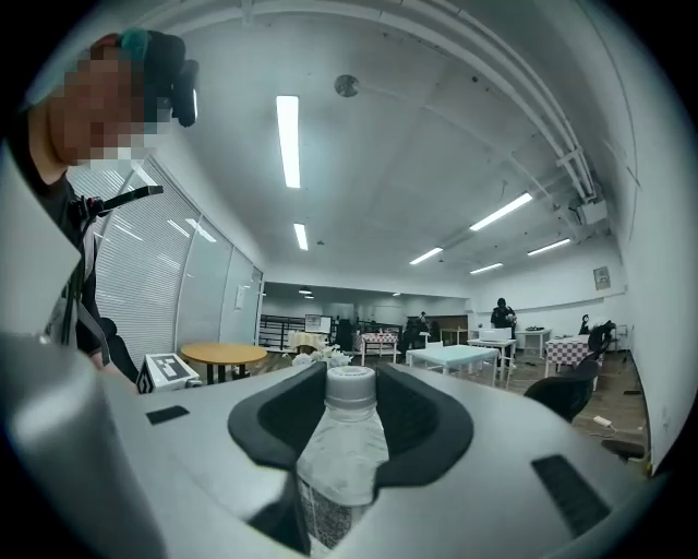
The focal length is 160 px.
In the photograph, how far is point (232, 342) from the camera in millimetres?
2847

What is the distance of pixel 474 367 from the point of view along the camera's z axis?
3.051m

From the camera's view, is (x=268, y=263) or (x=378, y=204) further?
(x=268, y=263)

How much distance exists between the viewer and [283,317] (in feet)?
17.857

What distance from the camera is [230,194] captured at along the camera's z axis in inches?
112.69

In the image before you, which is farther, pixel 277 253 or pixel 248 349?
pixel 277 253

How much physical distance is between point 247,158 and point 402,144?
2.605m

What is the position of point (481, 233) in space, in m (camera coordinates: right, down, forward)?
(3.655, -1.323, 3.840)

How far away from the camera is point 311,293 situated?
225.66 inches

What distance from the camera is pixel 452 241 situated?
4630 millimetres

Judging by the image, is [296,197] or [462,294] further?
[462,294]

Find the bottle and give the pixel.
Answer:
[340, 443]

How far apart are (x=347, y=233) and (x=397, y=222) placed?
149.2 cm

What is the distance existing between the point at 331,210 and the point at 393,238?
2.102m

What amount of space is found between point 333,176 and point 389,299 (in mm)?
4370

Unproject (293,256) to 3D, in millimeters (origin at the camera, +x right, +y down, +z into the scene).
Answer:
(-1895, -800, 5266)

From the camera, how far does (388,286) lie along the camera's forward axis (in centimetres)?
556.9

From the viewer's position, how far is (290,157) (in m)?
1.519
